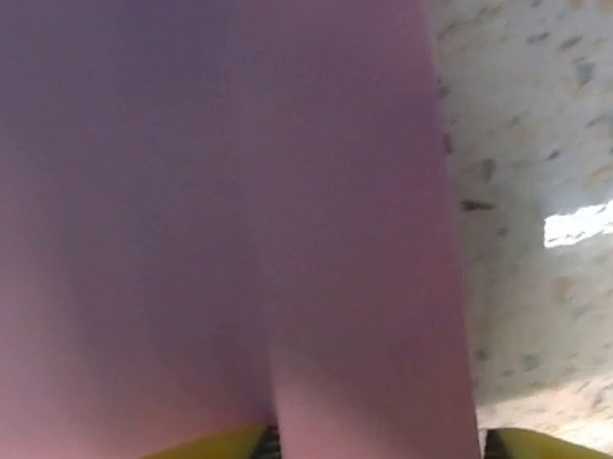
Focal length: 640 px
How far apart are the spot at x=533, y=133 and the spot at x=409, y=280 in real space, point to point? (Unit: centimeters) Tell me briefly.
Estimated: 2.6 centimeters.
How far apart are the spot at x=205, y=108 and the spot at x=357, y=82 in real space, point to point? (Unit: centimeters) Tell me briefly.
Estimated: 1.9 centimeters.
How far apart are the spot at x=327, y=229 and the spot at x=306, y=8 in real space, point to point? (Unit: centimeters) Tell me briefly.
Estimated: 2.8 centimeters.
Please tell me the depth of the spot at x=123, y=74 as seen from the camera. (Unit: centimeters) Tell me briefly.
Looks like 7.7 centimeters.
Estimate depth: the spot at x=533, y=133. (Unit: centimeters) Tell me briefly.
Around 8.0 centimeters.
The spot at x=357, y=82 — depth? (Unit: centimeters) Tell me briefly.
7.7 centimeters from the camera.
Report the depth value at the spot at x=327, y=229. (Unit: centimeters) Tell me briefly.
Around 8.5 centimeters.
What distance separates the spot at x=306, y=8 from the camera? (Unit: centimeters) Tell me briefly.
Maybe 7.3 centimeters.
